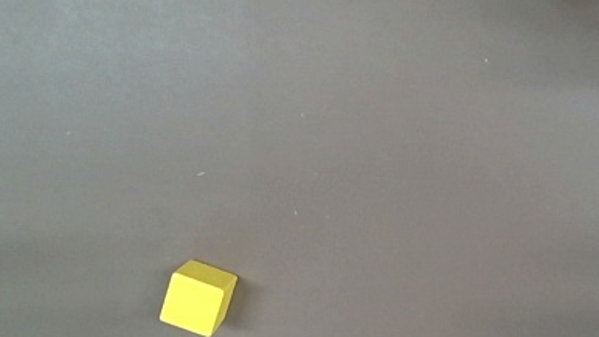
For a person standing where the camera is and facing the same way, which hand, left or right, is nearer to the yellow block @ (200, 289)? left
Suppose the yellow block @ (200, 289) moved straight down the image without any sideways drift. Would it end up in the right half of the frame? no
